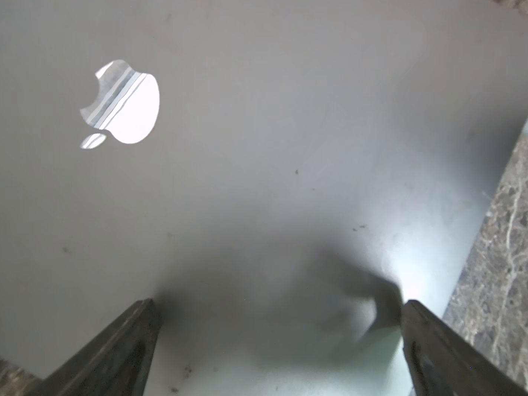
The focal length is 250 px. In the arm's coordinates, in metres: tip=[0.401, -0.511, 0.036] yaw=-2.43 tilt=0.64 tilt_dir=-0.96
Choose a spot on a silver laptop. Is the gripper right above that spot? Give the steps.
Silver laptop: pixel (198, 123)
Going straight down, the gripper lands at: (275, 309)
Gap right in the image ≈ -0.032 m
Gap up in the image ≈ 0.071 m
Image right, in the arm's axes = (cos(yaw), sin(yaw)) = (cos(-2.43), sin(-2.43)) = (-0.757, -0.653)
Image up, in the arm's axes = (-sin(yaw), cos(yaw)) = (0.653, -0.757)
Move = gap right · image right + gap up · image up = -0.032 · (-0.757, -0.653) + 0.071 · (0.653, -0.757) = (0.071, -0.033) m
Goal = tip + move = (0.401, -0.511) + (0.071, -0.033) = (0.472, -0.544) m
Length of the move = √(0.071² + (-0.033)²) = 0.078 m
Lined up (within 0.02 m)? 0.078 ≥ 0.02, so no
